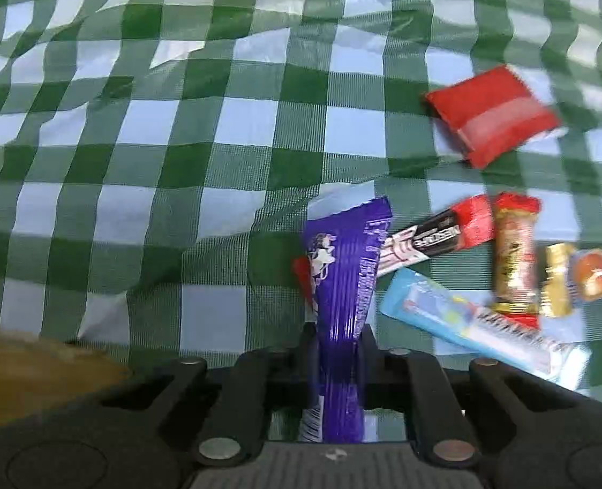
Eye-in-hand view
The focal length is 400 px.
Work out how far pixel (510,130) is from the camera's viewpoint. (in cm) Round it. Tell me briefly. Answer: Around 20cm.
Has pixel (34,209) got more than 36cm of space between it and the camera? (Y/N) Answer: N
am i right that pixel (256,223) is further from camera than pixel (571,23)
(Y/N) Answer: N
